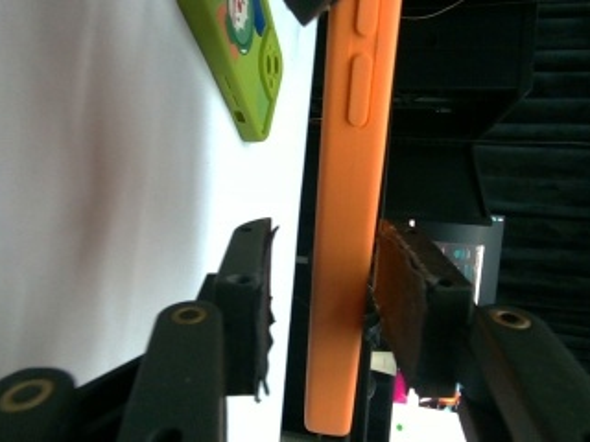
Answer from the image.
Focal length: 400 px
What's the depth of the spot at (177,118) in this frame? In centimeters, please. 17.6 cm or so.
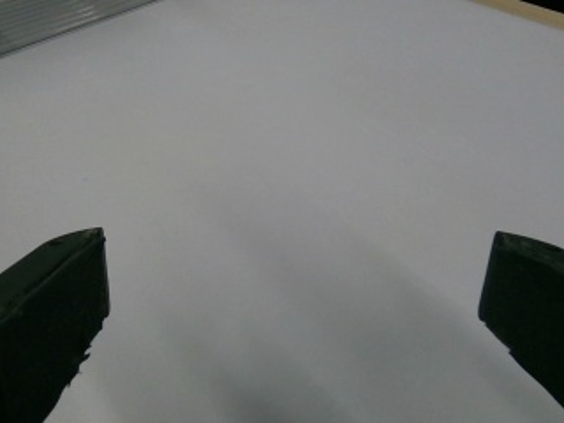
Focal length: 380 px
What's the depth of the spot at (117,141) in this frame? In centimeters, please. 22.1 cm or so.
